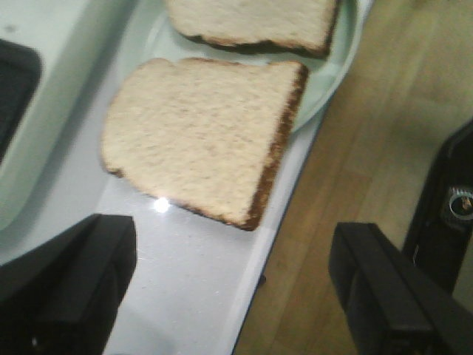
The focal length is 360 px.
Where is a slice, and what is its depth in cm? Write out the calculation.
Pixel: (197, 129)
Edge pixels: (172, 201), (219, 60)
Apparent size = sqrt((219 - 172)**2 + (201 - 60)**2) = 149 px
True size ~ 10.7 cm
Depth = focal length * true size / apparent size = 360 * 10.7 / 149 = 25.9 cm
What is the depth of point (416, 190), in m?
0.917
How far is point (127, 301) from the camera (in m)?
0.271
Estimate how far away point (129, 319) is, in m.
0.268
